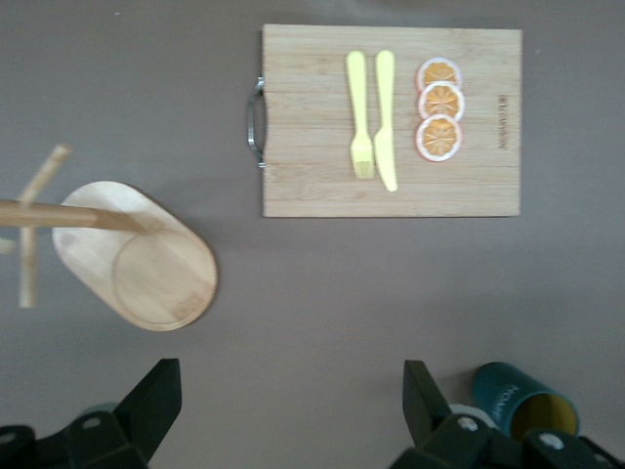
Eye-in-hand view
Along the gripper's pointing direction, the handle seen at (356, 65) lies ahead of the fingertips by 32 cm.
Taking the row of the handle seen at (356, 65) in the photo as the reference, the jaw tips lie below it.
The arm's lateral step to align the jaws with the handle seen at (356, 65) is 6 cm right.
